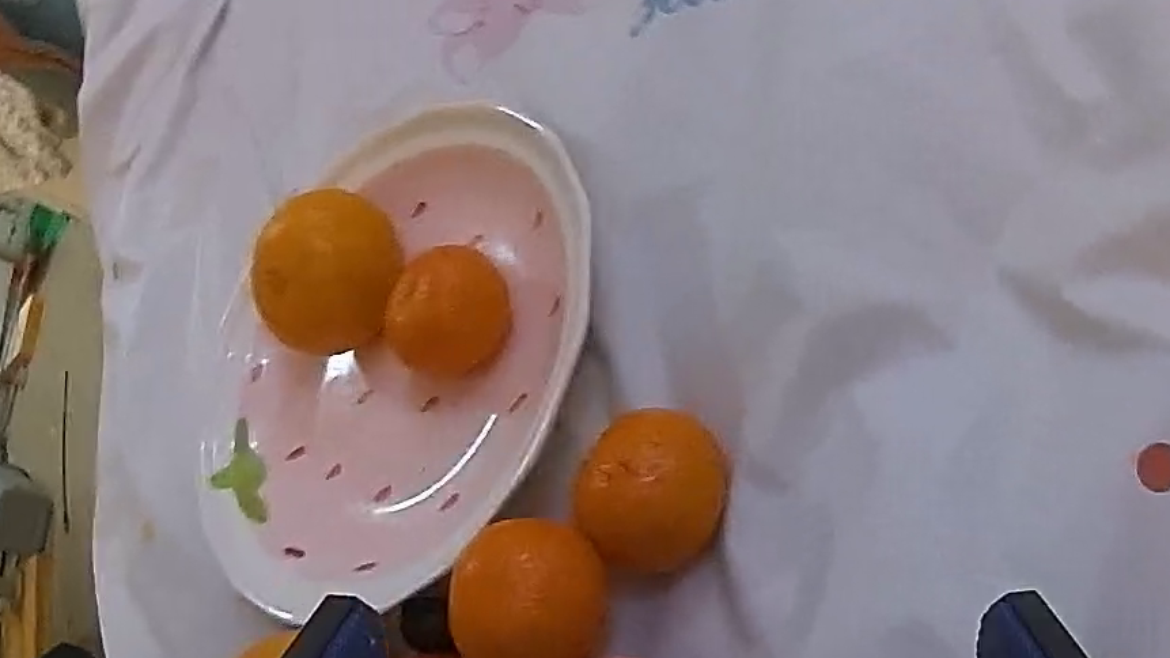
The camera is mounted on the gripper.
If a waterline drawn on the image rose steadily from its bottom edge, which of the large orange at (325, 263) or the smaller orange at (650, 490) would it reach first?
A: the large orange
B: the smaller orange

B

Which way, left or right, should the robot turn its wrist to bring the large orange at (325, 263) to the middle of the picture?
A: right
B: left

B

If the left and right halves of the photo were swapped, would the large orange at (325, 263) end up in the left half?
A: no
B: yes

A

